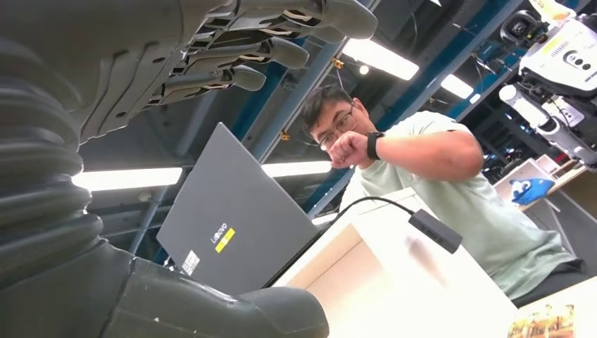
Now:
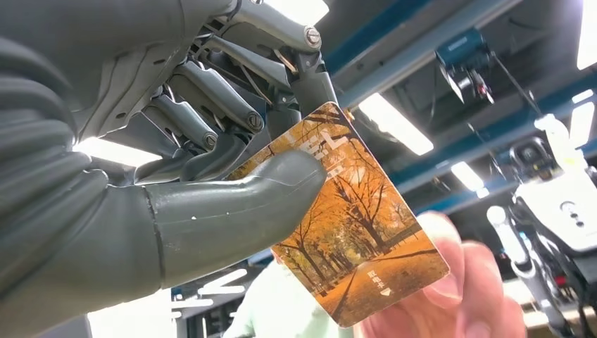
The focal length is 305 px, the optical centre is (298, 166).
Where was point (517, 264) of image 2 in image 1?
[540, 126]
